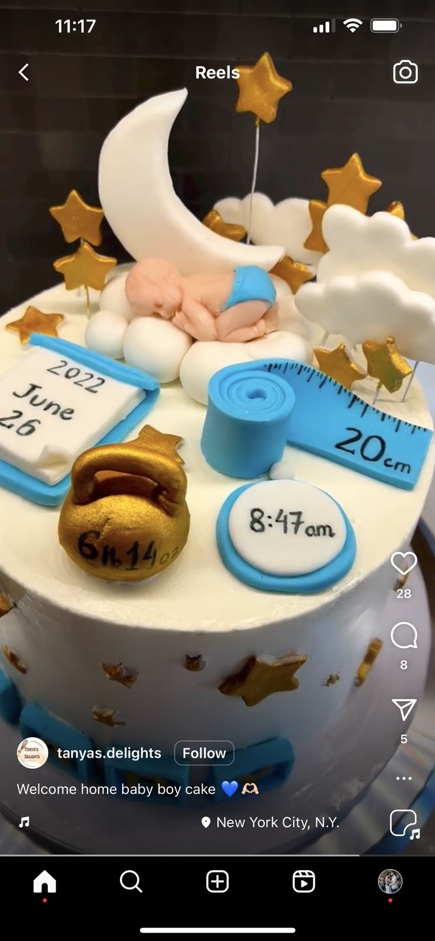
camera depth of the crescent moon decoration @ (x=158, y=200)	49.5cm.
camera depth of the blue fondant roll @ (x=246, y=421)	41.8cm.
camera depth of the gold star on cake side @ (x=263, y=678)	40.6cm.
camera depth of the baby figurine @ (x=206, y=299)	48.3cm.
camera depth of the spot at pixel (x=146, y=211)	49.8cm.
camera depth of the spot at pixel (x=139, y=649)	39.4cm.
